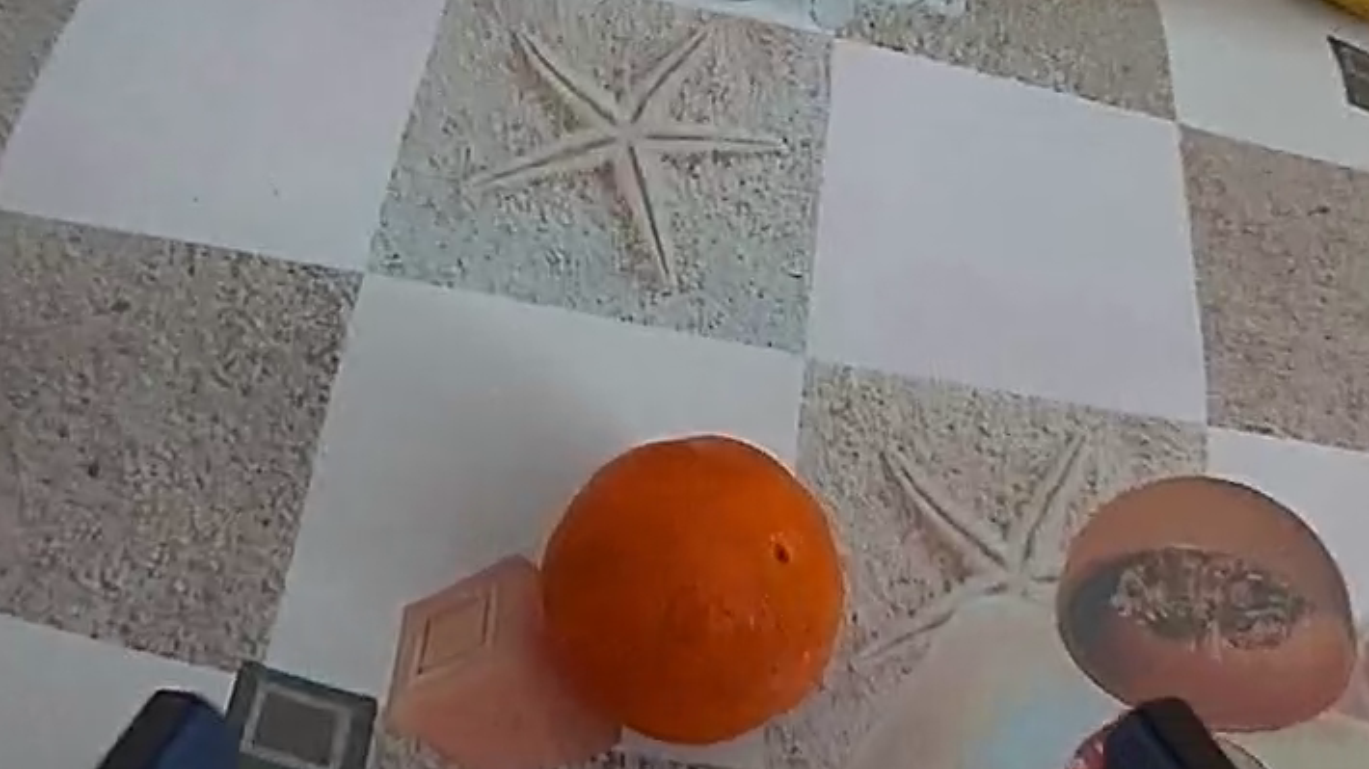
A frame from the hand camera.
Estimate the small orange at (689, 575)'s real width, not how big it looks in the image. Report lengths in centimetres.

3.5 cm

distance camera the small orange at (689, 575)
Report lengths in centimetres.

12.9 cm

